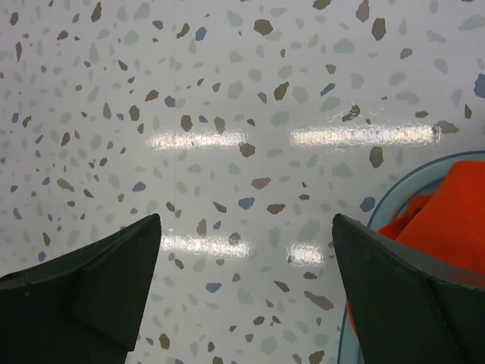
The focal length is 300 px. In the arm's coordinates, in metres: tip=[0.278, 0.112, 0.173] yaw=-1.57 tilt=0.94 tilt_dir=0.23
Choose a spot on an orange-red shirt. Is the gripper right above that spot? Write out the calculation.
Orange-red shirt: pixel (451, 212)
Going straight down, the gripper lands at: (296, 207)
Error right in the image ≈ 0.107 m
Error up in the image ≈ 0.003 m
Image right, in the arm's axes = (cos(yaw), sin(yaw)) = (cos(-1.57), sin(-1.57)) = (0.001, -1.000)
Image up, in the arm's axes = (-sin(yaw), cos(yaw)) = (1.000, 0.001)
Move = error right * image right + error up * image up = 0.107 * (0.001, -1.000) + 0.003 * (1.000, 0.001) = (0.003, -0.107) m
Target = tip + move = (0.278, 0.112) + (0.003, -0.107) = (0.281, 0.005) m
Length of the move = sqrt(0.003^2 + (-0.107)^2) = 0.107 m
Lined up (within 0.02 m)? 0.107 >= 0.02, so no
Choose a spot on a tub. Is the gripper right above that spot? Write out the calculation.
Tub: pixel (385, 206)
Going straight down, the gripper lands at: (296, 207)
Error right in the image ≈ 0.075 m
Error up in the image ≈ 0.006 m
Image right, in the arm's axes = (cos(yaw), sin(yaw)) = (cos(-1.57), sin(-1.57)) = (0.001, -1.000)
Image up, in the arm's axes = (-sin(yaw), cos(yaw)) = (1.000, 0.001)
Move = error right * image right + error up * image up = 0.075 * (0.001, -1.000) + 0.006 * (1.000, 0.001) = (0.006, -0.075) m
Target = tip + move = (0.278, 0.112) + (0.006, -0.075) = (0.284, 0.037) m
Length of the move = sqrt(0.006^2 + (-0.075)^2) = 0.075 m
Lined up (within 0.02 m)? 0.075 >= 0.02, so no
